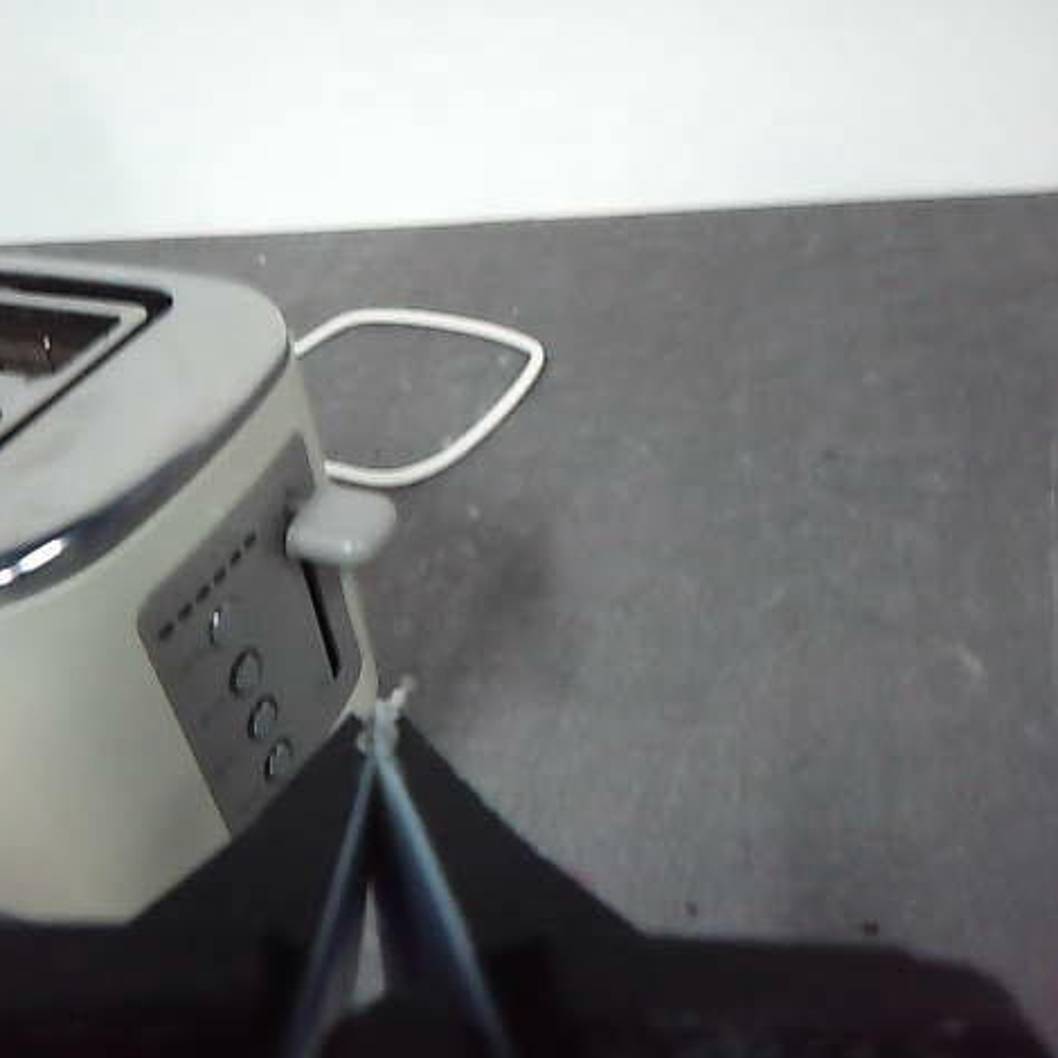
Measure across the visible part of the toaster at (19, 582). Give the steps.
Actual span ≈ 21.4 cm
Endpoints: (8, 909), (31, 259)
Span in the image = sqrt((31 - 8)^2 + (909 - 259)^2) = 650 px
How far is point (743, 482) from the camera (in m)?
0.48
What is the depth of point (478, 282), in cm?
67.9
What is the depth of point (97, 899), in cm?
30.6
